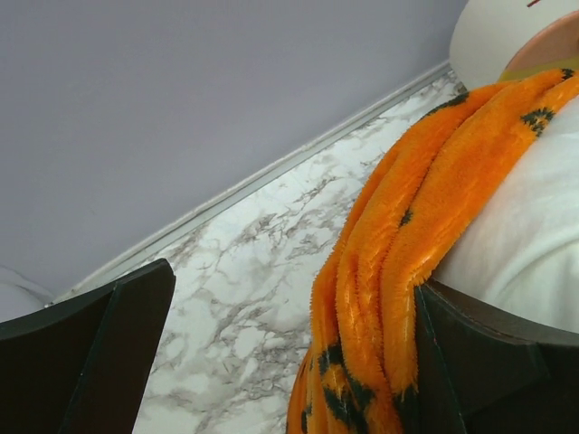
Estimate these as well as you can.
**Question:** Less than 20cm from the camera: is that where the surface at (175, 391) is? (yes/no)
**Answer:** no

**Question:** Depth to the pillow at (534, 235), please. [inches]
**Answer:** 4.3

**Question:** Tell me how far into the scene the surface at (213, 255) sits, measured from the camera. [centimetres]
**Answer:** 67.3

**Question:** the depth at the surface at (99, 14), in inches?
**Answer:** 16.1

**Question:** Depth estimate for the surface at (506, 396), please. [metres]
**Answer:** 0.064

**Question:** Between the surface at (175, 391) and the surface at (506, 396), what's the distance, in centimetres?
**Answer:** 59.9

